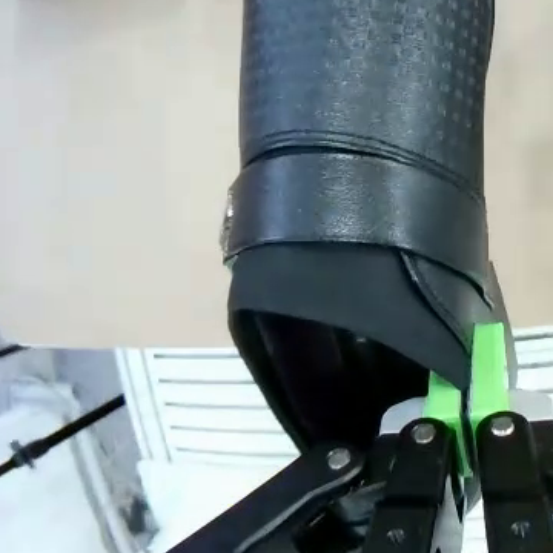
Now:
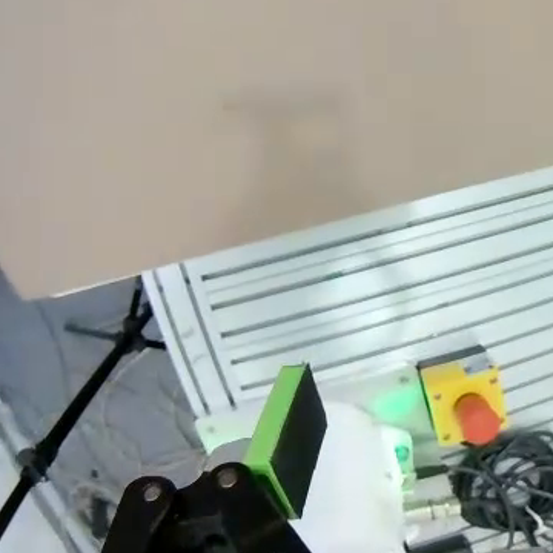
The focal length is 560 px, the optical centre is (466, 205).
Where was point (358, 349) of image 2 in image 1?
[267, 446]
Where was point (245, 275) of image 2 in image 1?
[183, 362]
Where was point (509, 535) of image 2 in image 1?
out of view
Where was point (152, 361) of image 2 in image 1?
hidden
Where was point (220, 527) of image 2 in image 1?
on the gripper
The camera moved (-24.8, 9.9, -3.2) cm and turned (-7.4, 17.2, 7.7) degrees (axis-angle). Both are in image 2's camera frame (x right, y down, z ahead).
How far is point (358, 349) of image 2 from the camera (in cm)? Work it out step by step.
In image 1: (267, 446)
Lens distortion: too large to triangulate
Depth by eye ≈ 54.8 cm
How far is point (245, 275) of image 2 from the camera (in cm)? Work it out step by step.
In image 1: (183, 362)
Lens distortion: too large to triangulate
Depth by eye ≈ 50.7 cm
